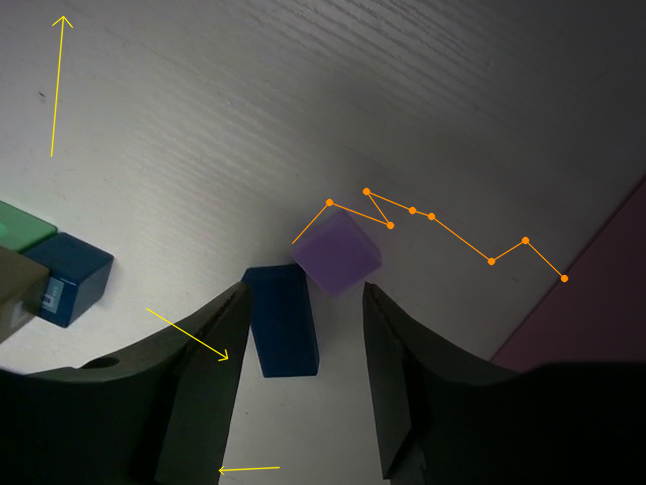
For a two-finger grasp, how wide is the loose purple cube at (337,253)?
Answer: About 3.2 cm
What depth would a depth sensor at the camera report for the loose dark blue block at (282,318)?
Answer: About 19.4 cm
